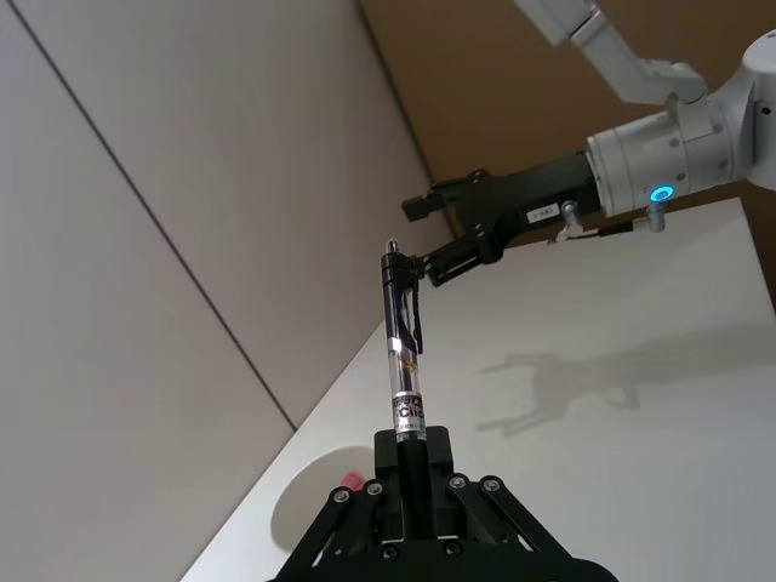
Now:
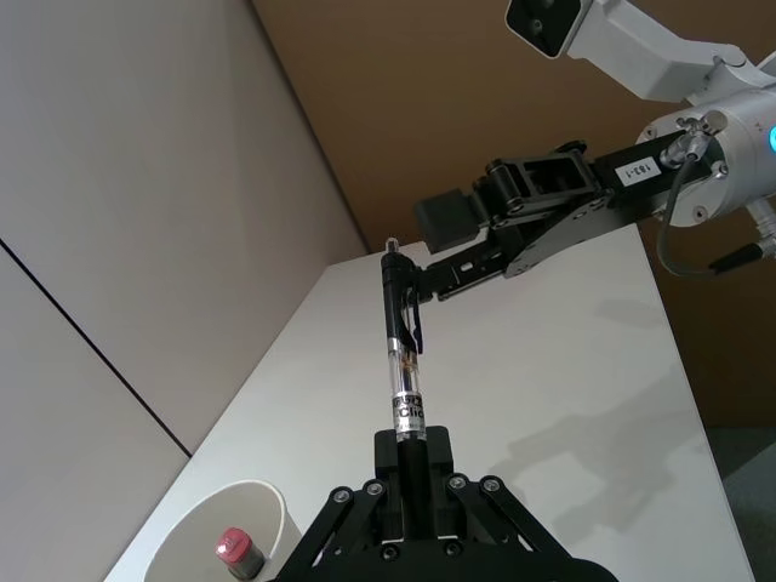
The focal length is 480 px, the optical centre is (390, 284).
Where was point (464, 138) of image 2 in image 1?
[565, 142]
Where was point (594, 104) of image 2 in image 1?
hidden
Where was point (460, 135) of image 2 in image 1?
[560, 139]
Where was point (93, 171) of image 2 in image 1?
[229, 172]
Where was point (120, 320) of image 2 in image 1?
[245, 302]
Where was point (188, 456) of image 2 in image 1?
[293, 430]
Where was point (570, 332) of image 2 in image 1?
[670, 337]
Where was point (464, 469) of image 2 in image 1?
[555, 459]
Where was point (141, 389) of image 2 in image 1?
[259, 364]
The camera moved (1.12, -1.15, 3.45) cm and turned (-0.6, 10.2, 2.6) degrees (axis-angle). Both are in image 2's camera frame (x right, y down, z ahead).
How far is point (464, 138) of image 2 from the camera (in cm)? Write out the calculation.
Same point in image 1: (565, 142)
Lens distortion: small
With the camera's turn undone = (565, 142) rotated by (0.6, -10.2, -2.6) degrees = (467, 138)
Shift in x = 467 − 464 = 3 px, too small to triangulate
Depth ≈ 74.9 cm
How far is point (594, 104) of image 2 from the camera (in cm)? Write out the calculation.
Same point in image 1: hidden, so can't triangulate
Depth ≈ 66.6 cm
